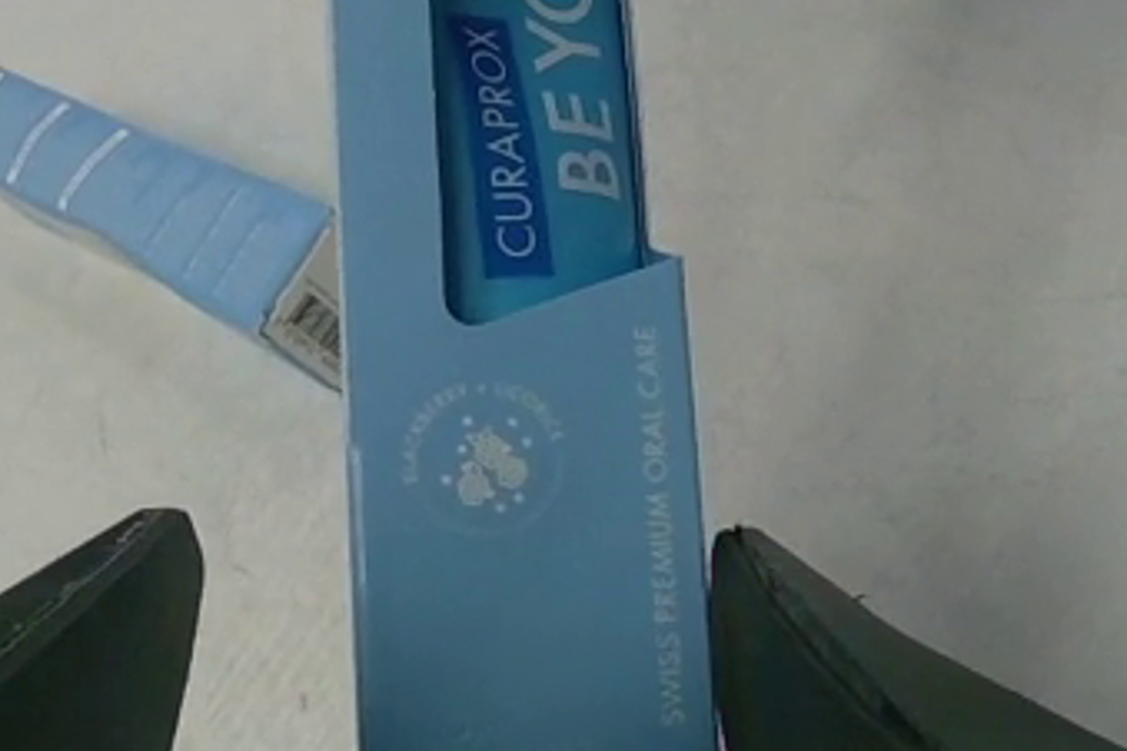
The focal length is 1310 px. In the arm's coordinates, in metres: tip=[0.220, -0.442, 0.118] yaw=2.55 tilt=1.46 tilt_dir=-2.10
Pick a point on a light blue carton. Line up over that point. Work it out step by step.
Light blue carton: pixel (540, 746)
Spot straight below the gripper: (447, 554)
Offset right in the picture: about 0.013 m
Offset up in the picture: about -0.024 m
Picture right, in the arm's axes = (cos(yaw), sin(yaw)) = (cos(2.55), sin(2.55)) = (-0.830, 0.558)
Picture up, in the arm's axes = (-sin(yaw), cos(yaw)) = (-0.558, -0.830)
Move = offset right * picture right + offset up * picture up = 0.013 * (-0.830, 0.558) + (-0.024) * (-0.558, -0.830) = (0.003, 0.027) m
Target = tip + move = (0.220, -0.442) + (0.003, 0.027) = (0.223, -0.415) m
Length of the move = sqrt(0.003^2 + 0.027^2) = 0.027 m
Lined up already (within 0.02 m)? 0.027 >= 0.02, so no
